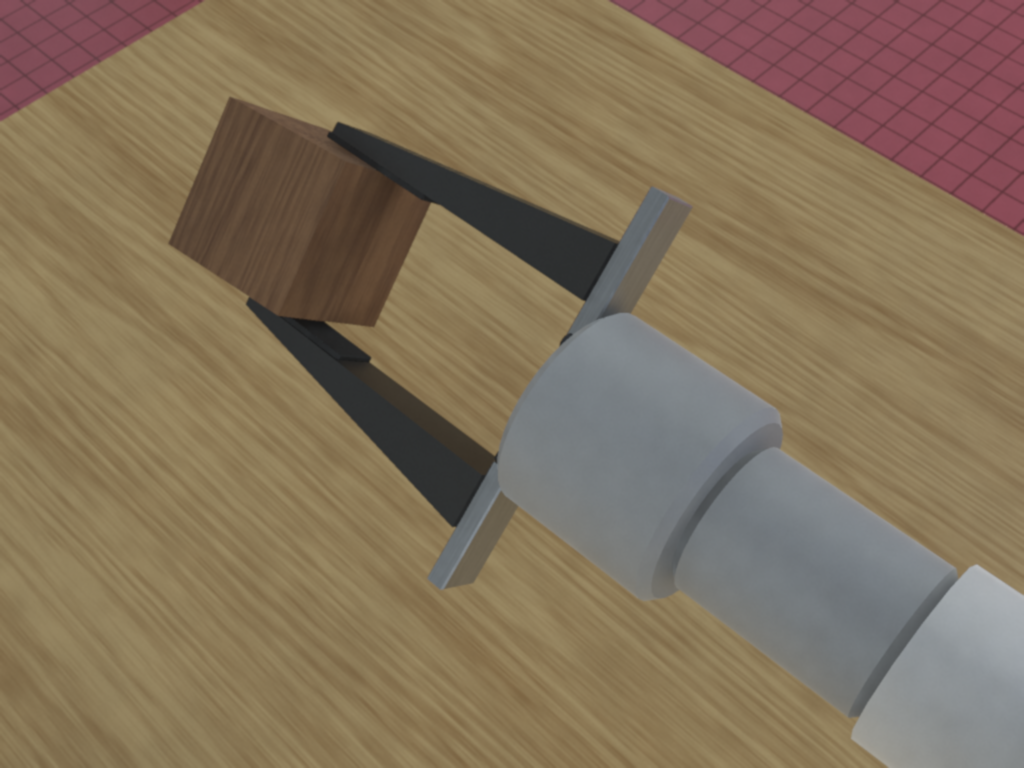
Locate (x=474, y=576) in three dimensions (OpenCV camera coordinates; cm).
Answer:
(-1.0, 5.4, 36.4)

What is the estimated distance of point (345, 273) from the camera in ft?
1.239

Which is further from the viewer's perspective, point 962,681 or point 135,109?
point 135,109

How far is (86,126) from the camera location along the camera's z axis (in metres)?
0.554

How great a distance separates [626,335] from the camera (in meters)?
0.324

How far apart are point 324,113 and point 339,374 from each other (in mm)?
217

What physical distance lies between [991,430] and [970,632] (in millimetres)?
185

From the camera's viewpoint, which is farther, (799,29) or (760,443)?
(799,29)

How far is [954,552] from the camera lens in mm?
419

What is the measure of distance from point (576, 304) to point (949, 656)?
0.780 ft

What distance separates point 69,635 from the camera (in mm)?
413

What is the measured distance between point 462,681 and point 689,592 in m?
0.110

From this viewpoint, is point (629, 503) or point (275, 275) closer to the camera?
point (629, 503)

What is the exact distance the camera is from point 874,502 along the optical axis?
431mm

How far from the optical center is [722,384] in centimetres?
31.7

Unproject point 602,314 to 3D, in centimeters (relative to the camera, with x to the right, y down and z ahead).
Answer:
(2.3, -1.8, 33.2)

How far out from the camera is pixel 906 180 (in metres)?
0.517

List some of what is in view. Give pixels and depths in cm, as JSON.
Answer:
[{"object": "cube", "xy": [296, 219], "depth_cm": 36.0}]
